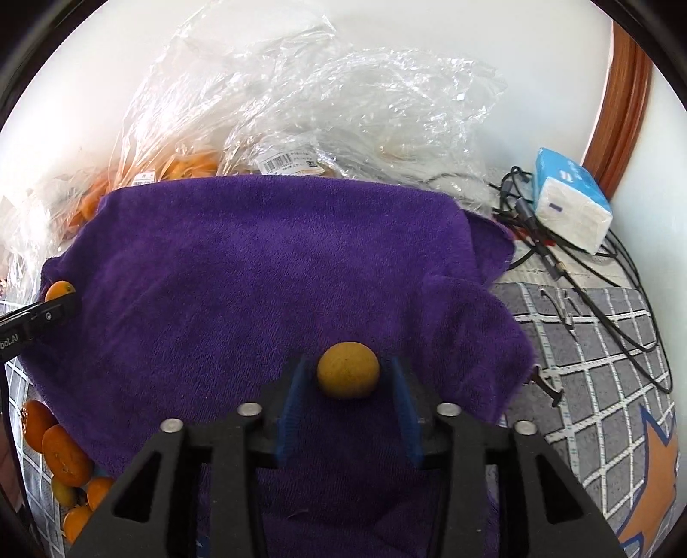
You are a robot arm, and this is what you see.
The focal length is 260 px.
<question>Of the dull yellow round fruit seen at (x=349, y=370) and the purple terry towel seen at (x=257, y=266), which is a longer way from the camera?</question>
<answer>The purple terry towel sits farther back.</answer>
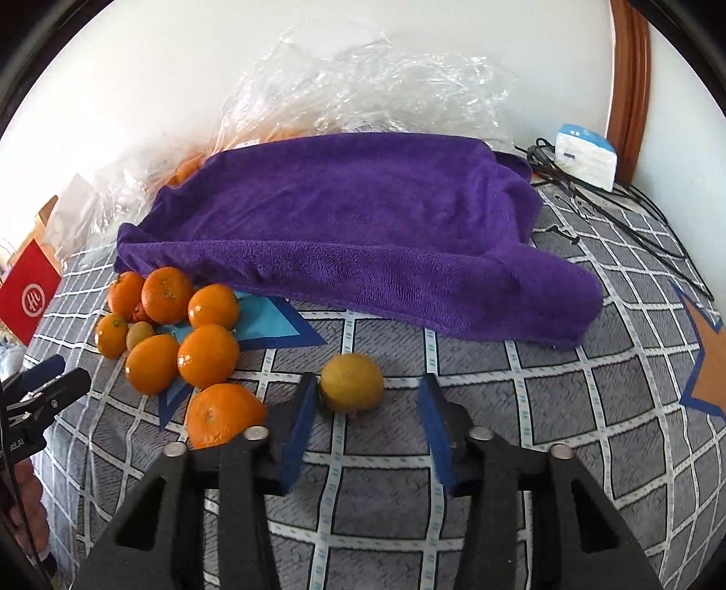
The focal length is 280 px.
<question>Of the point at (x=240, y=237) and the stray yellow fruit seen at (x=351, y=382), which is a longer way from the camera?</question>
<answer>The point at (x=240, y=237) sits farther back.</answer>
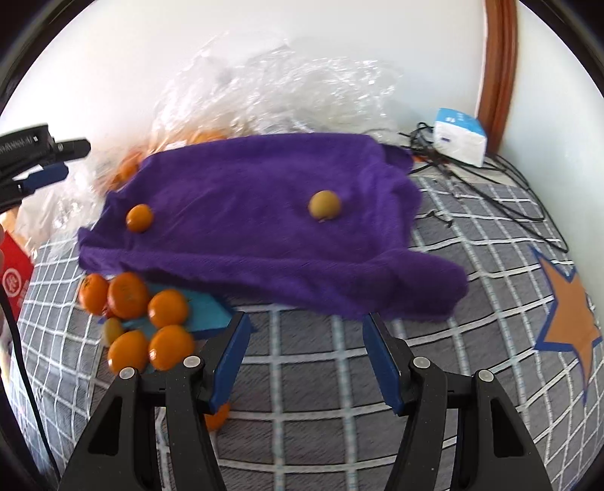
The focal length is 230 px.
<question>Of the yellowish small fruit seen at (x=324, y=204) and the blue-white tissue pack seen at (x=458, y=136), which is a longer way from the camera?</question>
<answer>The blue-white tissue pack sits farther back.</answer>
